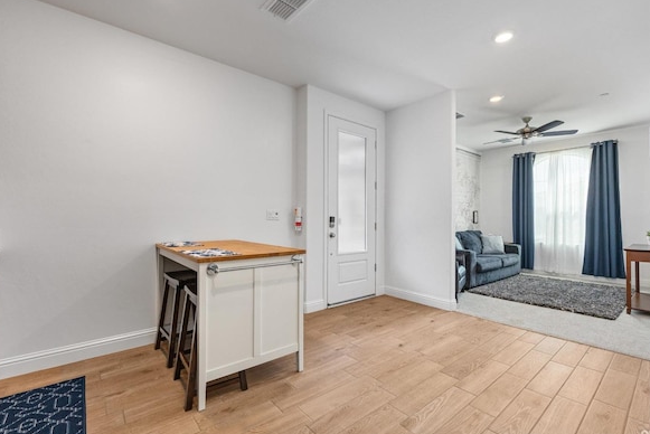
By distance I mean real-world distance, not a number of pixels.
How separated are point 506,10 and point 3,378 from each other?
451 centimetres

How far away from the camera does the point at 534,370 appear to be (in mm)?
2232

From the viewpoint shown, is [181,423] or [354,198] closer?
[181,423]

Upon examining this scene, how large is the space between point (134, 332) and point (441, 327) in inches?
115

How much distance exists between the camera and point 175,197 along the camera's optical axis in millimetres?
2809

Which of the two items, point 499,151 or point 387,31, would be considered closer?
point 387,31

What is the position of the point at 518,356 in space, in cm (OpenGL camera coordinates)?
(162, -116, -247)

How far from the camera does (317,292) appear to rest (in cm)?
369

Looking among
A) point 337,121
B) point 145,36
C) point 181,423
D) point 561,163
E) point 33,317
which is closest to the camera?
point 181,423

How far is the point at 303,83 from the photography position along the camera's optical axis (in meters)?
3.61

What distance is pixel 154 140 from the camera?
8.93 feet

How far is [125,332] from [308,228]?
2.02 meters

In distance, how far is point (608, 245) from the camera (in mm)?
5387

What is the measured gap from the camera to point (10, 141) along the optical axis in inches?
84.9

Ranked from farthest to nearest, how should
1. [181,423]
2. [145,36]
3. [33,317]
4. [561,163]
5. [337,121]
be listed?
1. [561,163]
2. [337,121]
3. [145,36]
4. [33,317]
5. [181,423]

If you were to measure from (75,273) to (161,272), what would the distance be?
0.60 metres

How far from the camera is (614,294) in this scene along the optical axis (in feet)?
14.6

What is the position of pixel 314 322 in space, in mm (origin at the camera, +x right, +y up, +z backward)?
(-109, -1161, -3276)

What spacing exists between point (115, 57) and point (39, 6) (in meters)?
0.51

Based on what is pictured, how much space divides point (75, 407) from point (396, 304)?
129 inches

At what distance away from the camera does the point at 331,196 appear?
12.6 feet

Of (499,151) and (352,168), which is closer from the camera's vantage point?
(352,168)

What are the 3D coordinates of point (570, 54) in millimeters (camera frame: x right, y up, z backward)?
(2397, 1589, -2969)
